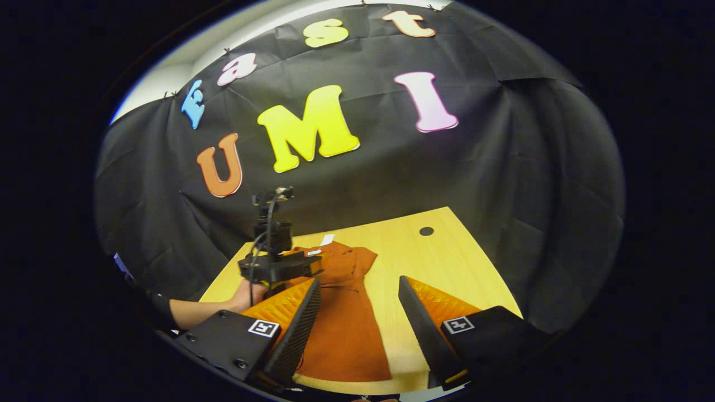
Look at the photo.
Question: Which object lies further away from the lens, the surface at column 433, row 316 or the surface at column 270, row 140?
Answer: the surface at column 270, row 140

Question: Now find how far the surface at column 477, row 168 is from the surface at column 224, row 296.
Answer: 1204 millimeters

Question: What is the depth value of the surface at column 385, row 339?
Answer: 294 millimeters

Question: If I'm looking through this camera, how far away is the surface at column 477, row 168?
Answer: 590 millimeters

